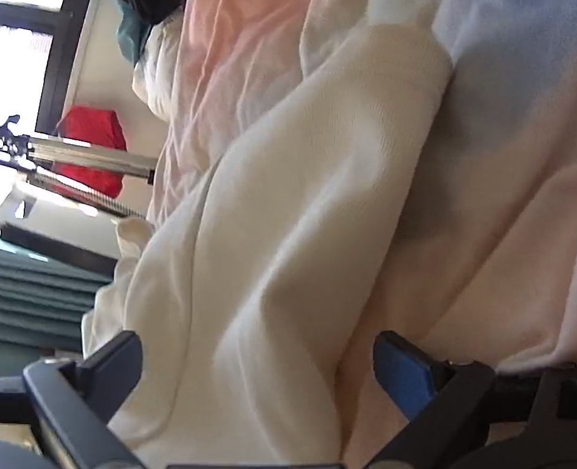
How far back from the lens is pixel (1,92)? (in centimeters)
142.3 cm
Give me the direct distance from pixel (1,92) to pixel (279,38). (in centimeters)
158.6 cm
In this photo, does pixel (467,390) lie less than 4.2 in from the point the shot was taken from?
yes
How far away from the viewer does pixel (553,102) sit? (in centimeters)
11.9 cm
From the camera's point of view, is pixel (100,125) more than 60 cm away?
yes
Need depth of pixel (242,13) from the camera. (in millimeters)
341 mm
